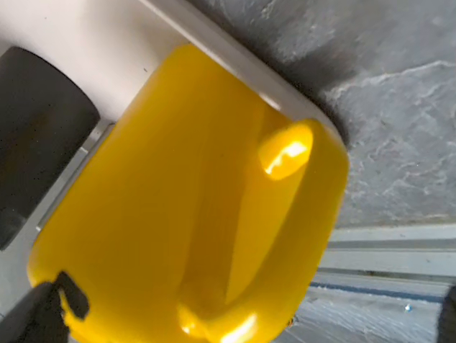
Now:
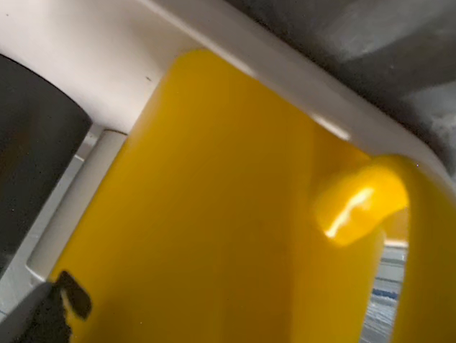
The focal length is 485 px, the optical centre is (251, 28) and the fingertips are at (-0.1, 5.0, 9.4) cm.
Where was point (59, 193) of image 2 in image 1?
[66, 176]
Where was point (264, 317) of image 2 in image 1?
[223, 209]
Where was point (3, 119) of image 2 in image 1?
[30, 104]
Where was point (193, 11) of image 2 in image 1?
[179, 14]
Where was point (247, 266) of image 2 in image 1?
[215, 178]
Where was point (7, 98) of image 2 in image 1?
[32, 90]
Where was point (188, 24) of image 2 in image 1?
[177, 24]
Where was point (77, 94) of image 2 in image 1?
[88, 87]
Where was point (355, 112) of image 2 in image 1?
[281, 89]
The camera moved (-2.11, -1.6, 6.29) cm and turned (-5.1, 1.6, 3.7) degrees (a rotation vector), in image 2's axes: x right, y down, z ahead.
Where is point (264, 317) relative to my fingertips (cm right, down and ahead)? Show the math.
Match in image 1: (223, 209)
Lens distortion: small
Corrected for the turn = (223, 209) rotated by (5.1, -1.6, -3.7) degrees = (220, 163)
Disparity in y = 163 − 317 = -154 px
Pixels from centre = 163 − 28 = 135 px
Depth = (focal length × move down − pixels from centre × move ahead) ÷ disparity = (485 × (-1.6) − 135 × 6.29) ÷ (-154) = (-776 − 849.15) ÷ (-154) = -1625.15 ÷ (-154) = 10.6 cm
Right of the camera ≈ 0.3 cm
Down from the camera ≈ 5.9 cm
From the fingertips = (right, down, depth) − fingertips = (0.3, 5.9, 10.6) − (-0.1, 5.0, 9.4) = (0.4, 0.9, 1.2) cm
Is that point where the fingertips would close? maybe
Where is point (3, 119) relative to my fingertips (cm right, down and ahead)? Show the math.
Match in image 1: (30, 104)
Lens distortion: small
Corrected for the turn = (30, 104) rotated by (5.1, -1.6, -3.7) degrees = (20, 75)
Disparity in y = 75 − 119 = -44 px
Pixels from centre = 75 − 28 = 47 px
Depth = (focal length × move down − pixels from centre × move ahead) ÷ disparity = (485 × (-1.6) − 47 × 6.29) ÷ (-44) = (-776 − 295.63) ÷ (-44) = -1071.63 ÷ (-44) = 24.4 cm
Right of the camera ≈ -12.5 cm
Down from the camera ≈ 4.2 cm
From the fingertips = (right, down, depth) − fingertips = (-12.5, 4.2, 24.4) − (-0.1, 5.0, 9.4) = (-12.4, -0.8, 15.0) cm
Is that point where the fingertips would close? no
